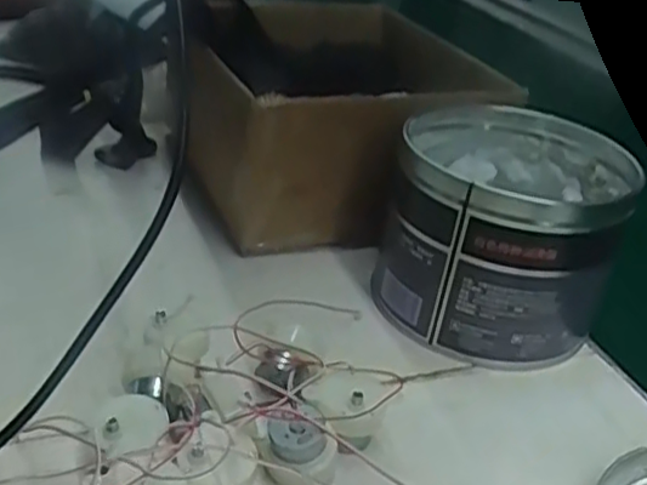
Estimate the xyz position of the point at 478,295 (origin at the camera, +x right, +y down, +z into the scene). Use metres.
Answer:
(0.079, 0.027, 0.394)

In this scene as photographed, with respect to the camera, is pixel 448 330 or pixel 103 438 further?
pixel 448 330

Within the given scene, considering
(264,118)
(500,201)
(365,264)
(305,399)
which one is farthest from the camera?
(365,264)

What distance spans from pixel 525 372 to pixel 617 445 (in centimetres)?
6.0

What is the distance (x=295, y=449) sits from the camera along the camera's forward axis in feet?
1.034

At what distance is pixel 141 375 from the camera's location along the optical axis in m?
0.336

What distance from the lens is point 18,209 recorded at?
1.715ft

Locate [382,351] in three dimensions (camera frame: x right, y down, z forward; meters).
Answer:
(0.032, 0.058, 0.410)

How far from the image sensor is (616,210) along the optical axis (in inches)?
15.05

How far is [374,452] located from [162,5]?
347 millimetres

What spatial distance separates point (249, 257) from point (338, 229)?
0.059 m

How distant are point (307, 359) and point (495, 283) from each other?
4.23 inches

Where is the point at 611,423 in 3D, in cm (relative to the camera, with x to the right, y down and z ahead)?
(14.2, 8.9, 38.4)

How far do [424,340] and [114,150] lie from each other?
11.30 inches

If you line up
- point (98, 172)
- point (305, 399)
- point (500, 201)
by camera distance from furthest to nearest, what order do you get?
point (98, 172) → point (500, 201) → point (305, 399)

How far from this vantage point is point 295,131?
43.4cm

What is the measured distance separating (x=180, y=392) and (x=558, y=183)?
0.880ft

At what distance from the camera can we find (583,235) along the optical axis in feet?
1.252

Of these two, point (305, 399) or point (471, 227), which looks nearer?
point (305, 399)

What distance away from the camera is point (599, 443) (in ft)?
1.222

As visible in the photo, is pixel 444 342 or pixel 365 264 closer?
pixel 444 342

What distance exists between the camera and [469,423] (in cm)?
37.4

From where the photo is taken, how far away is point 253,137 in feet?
1.432
